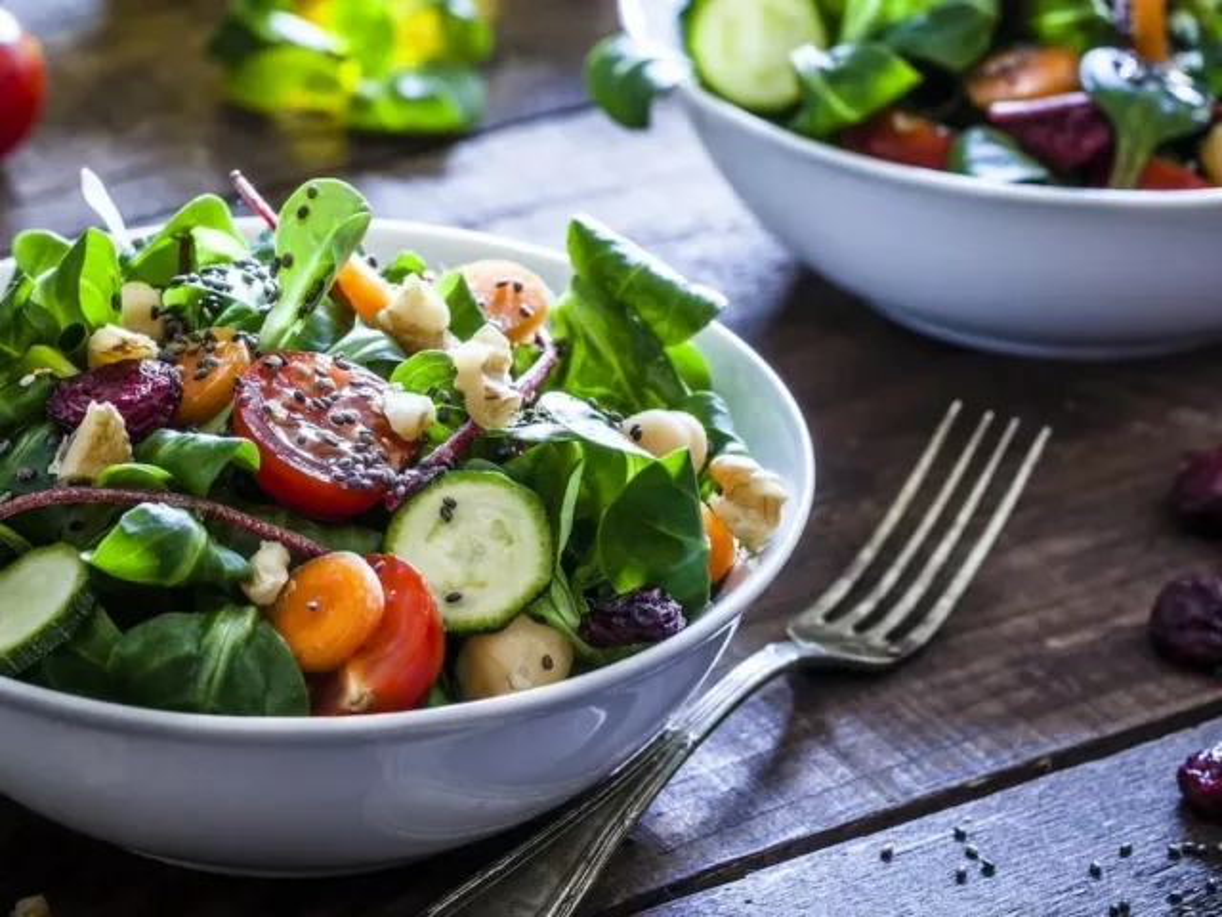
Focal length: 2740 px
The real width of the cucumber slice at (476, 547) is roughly 24 millimeters.
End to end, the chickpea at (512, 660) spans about 18 millimeters.
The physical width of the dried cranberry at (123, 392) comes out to 12 millimeters.
